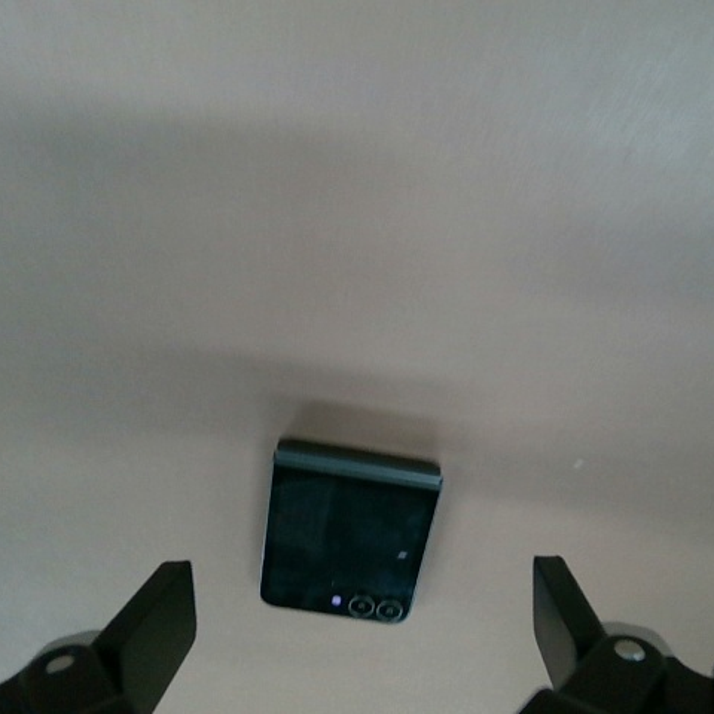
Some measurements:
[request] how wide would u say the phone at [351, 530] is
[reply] 68 millimetres
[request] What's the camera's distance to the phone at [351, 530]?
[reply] 244 millimetres
